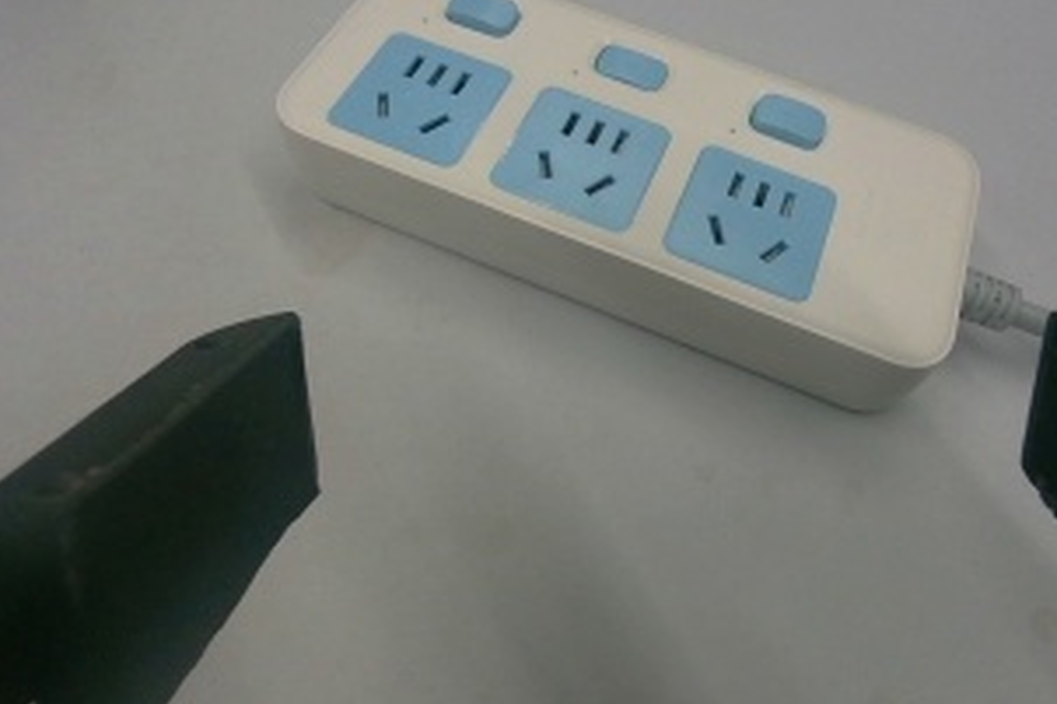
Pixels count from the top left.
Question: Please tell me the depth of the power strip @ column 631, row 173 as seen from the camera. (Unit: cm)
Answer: The depth is 17.6 cm.

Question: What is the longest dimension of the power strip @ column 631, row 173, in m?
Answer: It comes to about 0.164 m.

